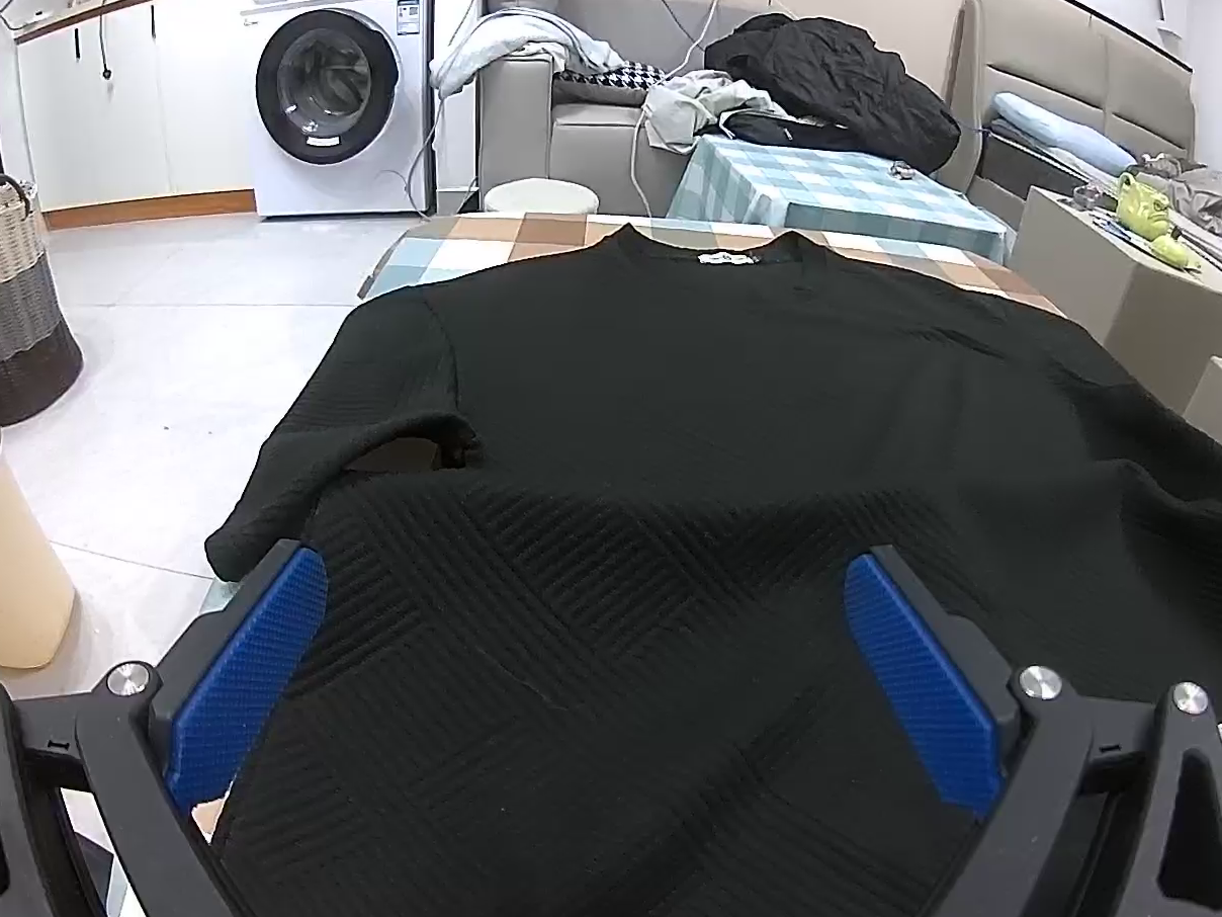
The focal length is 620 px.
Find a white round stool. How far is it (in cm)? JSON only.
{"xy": [525, 194], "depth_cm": 164.8}
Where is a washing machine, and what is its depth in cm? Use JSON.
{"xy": [334, 34], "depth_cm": 166.7}
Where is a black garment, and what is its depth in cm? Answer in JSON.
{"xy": [816, 66], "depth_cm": 168.3}
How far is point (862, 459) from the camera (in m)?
0.386
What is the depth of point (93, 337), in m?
1.354
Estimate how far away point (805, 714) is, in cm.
23.1
